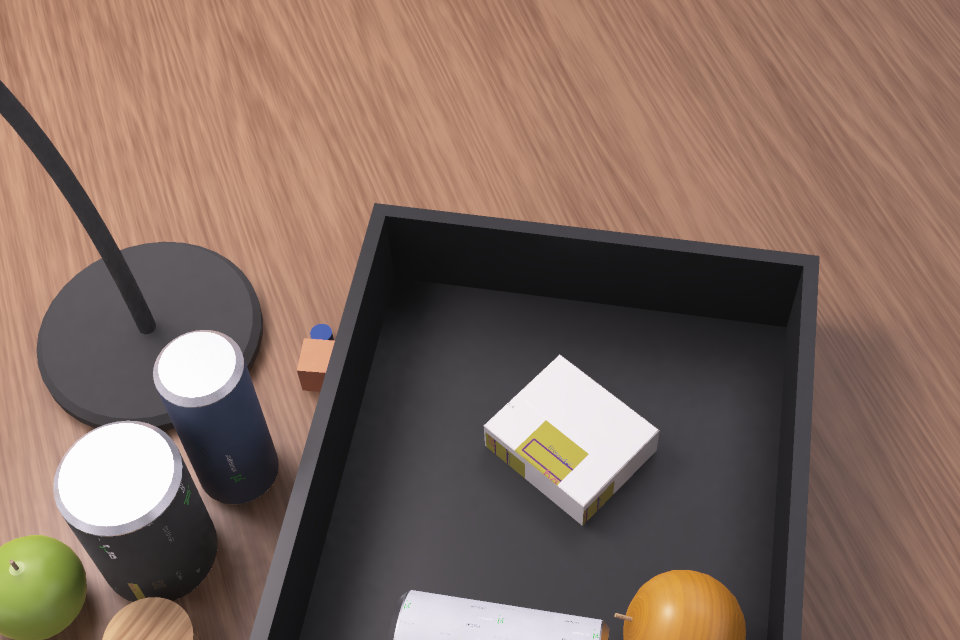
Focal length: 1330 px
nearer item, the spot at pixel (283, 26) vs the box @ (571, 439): The box @ (571, 439)
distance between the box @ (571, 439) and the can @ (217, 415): 22.6 cm
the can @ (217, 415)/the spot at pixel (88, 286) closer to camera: The can @ (217, 415)
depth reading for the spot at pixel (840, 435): 88.1 cm
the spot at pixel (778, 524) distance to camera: 82.0 cm
